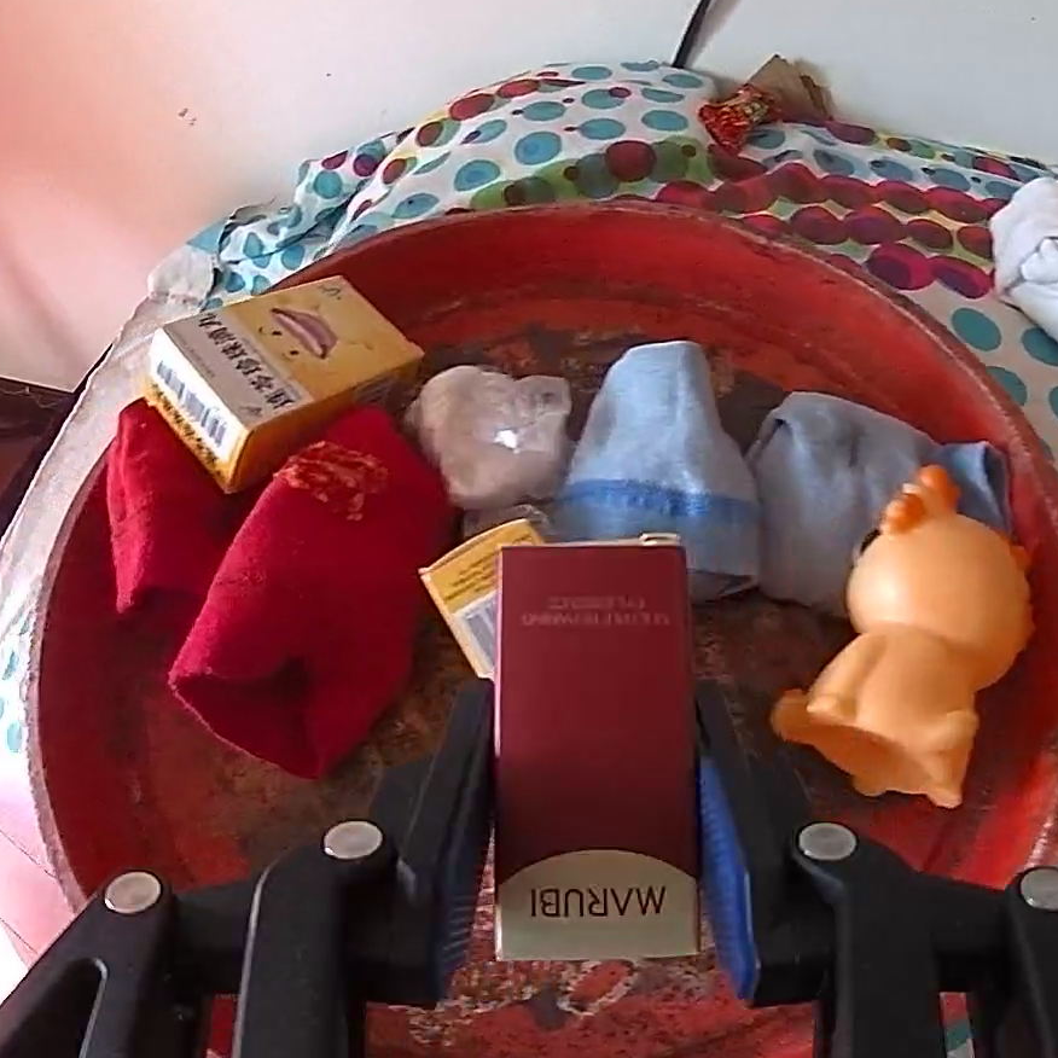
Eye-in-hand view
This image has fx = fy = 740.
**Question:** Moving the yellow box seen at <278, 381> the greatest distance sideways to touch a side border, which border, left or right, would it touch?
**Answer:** right

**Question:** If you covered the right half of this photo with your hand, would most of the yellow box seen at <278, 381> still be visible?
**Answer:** yes

